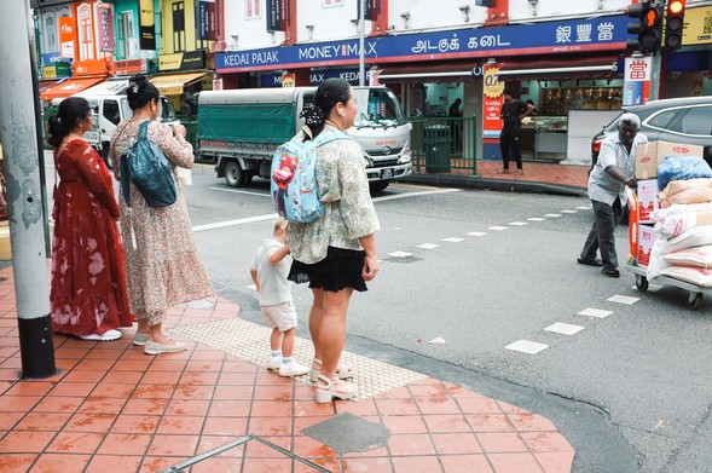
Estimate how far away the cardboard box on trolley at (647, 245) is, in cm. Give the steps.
Opposite edges: (647, 225), (646, 266)
True size ≈ 37.2 cm
Size in the image = √((647 - 646)² + (266 - 225)²) = 41 px
Focal length ≈ 740 px
Depth = focal length · true size / size in the image = 740 · 37.2 / 41 = 671.4 cm
